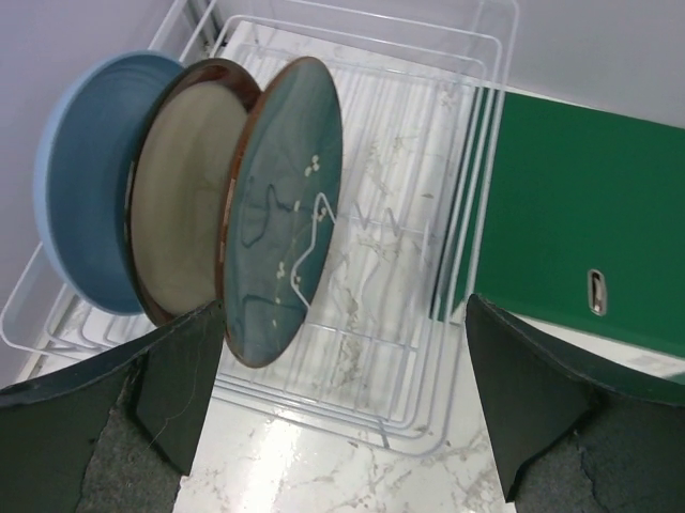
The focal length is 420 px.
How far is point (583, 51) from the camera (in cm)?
41.9
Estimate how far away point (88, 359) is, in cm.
9.3
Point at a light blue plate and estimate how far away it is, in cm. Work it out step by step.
Pixel: (93, 128)
Edges: (78, 292), (119, 55)
Apparent size = √((119 - 78)² + (292 - 55)²) = 241 px
Real size ≈ 14.8 cm
Distance = focal length × real size / apparent size = 420 × 14.8 / 241 = 25.8 cm
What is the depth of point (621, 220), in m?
0.374
